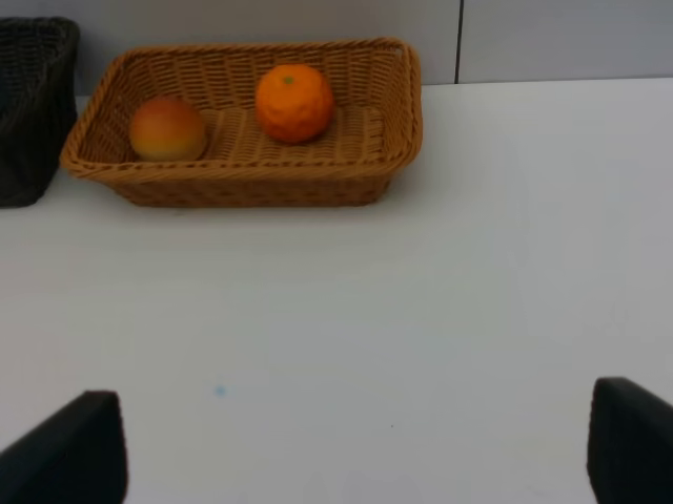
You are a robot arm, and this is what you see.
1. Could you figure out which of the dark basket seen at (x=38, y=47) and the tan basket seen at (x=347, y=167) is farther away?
the dark basket
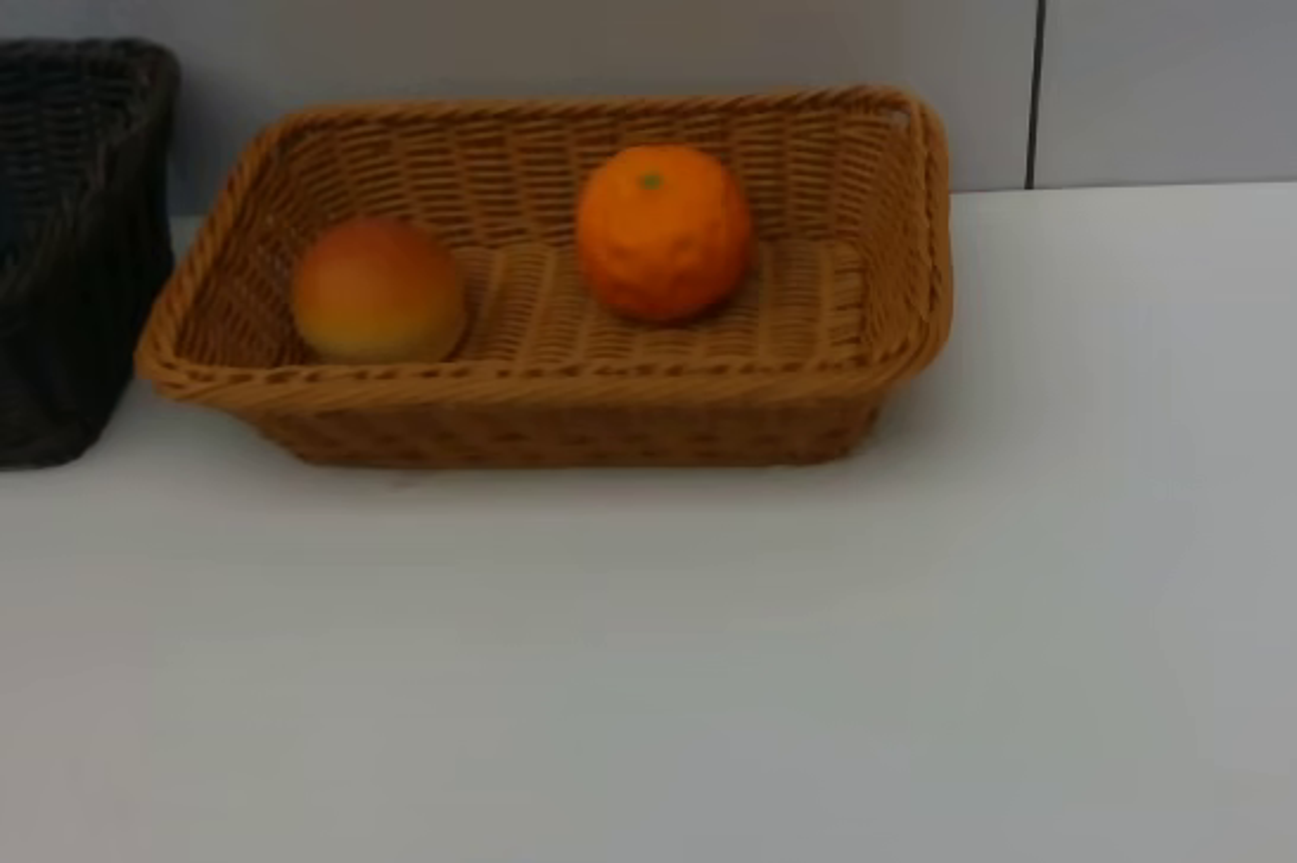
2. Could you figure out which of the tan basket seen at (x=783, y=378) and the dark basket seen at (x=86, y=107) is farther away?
the dark basket
